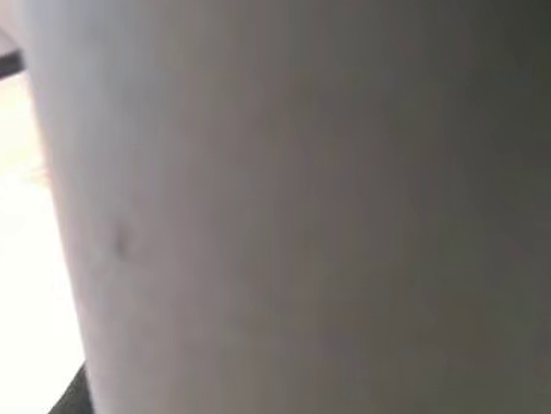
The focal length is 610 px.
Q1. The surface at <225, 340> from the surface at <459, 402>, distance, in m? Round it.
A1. approximately 0.02 meters

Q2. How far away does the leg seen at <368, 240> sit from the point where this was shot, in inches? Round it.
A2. approximately 2 inches

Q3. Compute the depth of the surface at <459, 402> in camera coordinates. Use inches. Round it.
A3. approximately 2 inches

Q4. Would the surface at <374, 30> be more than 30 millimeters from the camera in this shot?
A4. yes

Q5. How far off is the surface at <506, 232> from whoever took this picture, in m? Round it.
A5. approximately 0.05 meters

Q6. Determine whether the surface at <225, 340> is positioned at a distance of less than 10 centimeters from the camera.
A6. yes

